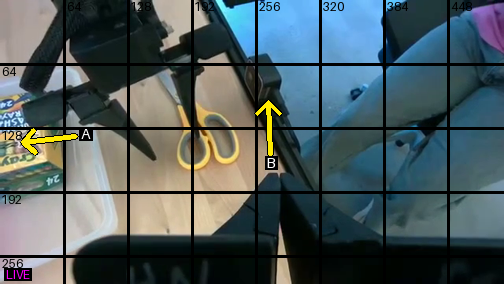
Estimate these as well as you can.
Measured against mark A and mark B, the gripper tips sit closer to mark B.
